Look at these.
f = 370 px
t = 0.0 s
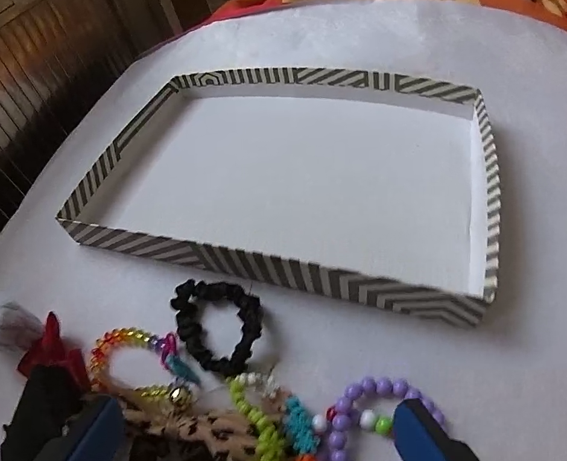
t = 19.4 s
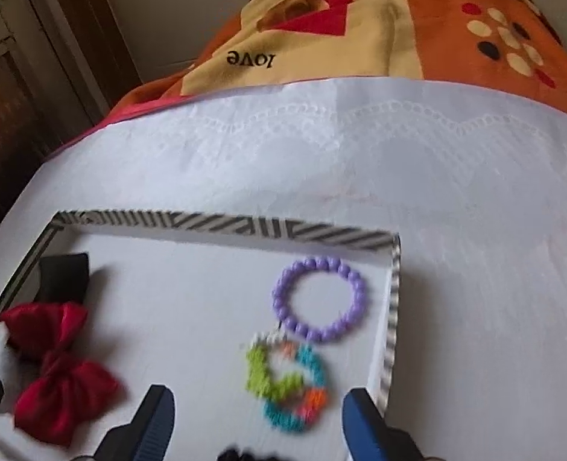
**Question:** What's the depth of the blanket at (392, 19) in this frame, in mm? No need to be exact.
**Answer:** 377

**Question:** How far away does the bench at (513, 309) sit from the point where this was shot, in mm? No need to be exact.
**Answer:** 231

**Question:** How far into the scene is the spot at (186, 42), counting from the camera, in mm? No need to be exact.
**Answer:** 664

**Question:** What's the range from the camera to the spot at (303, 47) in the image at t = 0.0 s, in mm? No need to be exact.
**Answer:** 402

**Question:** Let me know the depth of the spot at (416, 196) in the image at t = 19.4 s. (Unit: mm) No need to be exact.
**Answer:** 290

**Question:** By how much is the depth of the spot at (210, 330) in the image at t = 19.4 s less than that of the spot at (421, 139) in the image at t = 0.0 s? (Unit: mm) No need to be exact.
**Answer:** 55

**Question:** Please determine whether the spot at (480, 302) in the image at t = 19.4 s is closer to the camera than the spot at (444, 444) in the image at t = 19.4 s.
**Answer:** No

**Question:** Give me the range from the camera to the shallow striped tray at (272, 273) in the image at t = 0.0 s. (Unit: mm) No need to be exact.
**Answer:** 224

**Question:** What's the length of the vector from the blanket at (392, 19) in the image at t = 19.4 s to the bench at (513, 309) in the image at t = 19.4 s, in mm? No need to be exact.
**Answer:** 341

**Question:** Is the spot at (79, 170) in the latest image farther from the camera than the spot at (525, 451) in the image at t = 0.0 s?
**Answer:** Yes

